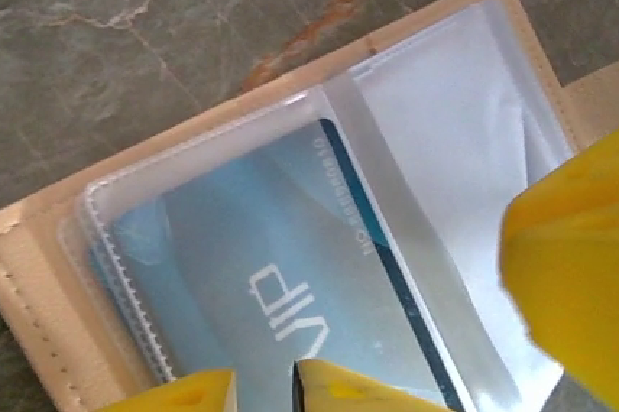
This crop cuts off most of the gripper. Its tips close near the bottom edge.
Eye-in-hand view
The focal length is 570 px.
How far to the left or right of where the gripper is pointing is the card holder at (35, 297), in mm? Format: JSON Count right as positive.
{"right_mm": -39}
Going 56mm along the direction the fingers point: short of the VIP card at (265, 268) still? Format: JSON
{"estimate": false}
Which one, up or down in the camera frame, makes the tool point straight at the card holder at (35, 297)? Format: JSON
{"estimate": "up"}
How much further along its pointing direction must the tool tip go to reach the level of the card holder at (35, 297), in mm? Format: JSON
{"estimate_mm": 9}
